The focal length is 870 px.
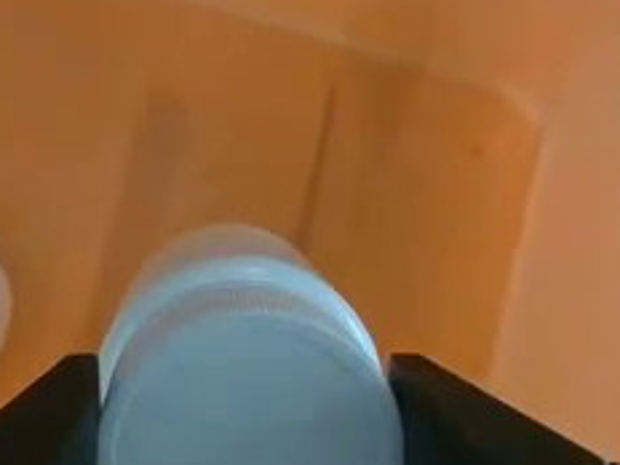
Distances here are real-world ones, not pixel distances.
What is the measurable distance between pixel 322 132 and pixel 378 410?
12.9 centimetres

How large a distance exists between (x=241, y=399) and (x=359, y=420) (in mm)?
13

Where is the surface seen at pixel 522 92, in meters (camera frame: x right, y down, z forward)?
(0.053, -0.036, 0.234)

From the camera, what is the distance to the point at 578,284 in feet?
0.770

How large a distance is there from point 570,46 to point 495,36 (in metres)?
0.021

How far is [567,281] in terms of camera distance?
0.767ft

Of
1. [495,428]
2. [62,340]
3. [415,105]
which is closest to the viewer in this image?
[495,428]

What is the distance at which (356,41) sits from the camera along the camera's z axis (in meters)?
0.223

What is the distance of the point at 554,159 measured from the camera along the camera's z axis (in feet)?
0.772

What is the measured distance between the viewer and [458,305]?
22.5 cm

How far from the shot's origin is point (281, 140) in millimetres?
216

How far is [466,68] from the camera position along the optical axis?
9.07 inches

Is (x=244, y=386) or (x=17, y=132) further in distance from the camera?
(x=17, y=132)

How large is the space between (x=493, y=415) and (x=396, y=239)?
0.438 ft

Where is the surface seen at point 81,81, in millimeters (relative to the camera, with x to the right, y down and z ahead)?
(-55, -36, 204)

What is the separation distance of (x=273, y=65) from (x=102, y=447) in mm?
141

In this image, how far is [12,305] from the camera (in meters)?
0.194

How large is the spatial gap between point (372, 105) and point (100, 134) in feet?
0.224

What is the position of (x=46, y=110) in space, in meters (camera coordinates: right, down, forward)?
(-0.063, -0.029, 0.201)

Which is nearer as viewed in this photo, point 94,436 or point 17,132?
point 94,436

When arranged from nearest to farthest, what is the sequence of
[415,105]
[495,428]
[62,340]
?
[495,428], [62,340], [415,105]

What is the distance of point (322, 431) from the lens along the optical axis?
9.7 cm

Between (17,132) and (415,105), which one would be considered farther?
(415,105)
